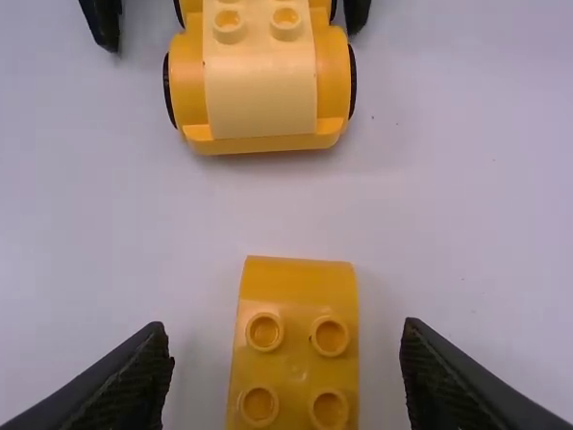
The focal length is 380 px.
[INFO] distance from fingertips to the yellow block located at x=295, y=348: 0.3 cm
